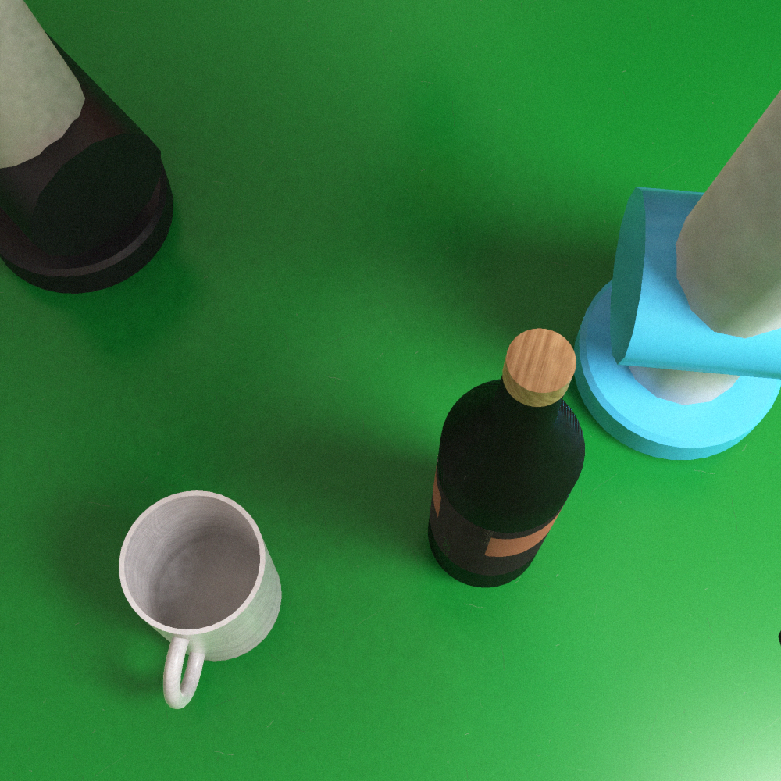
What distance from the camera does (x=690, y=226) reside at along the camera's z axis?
594 millimetres

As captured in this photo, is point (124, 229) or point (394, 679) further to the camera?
point (124, 229)

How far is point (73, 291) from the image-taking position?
0.815 metres

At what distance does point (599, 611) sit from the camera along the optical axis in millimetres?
738

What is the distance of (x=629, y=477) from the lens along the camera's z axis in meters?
0.772

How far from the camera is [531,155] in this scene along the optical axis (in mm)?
867

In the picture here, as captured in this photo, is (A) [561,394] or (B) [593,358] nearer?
(A) [561,394]

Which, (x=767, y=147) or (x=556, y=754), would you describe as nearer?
(x=767, y=147)

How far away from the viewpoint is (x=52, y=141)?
2.285ft

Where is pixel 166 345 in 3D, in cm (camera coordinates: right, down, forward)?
(-16.2, -3.3, 80.7)

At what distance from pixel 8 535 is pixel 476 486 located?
36.1cm

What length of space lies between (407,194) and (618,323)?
0.768ft

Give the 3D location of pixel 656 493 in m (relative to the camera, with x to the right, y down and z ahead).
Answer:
(0.183, 0.071, 0.768)

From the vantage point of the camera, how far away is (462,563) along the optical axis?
69.6 cm

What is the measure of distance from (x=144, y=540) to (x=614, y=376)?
330 mm

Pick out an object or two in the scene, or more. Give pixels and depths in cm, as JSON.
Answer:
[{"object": "bottle", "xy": [506, 464], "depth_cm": 54.4}]

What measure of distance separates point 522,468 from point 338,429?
261 millimetres

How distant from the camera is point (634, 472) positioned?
773 millimetres
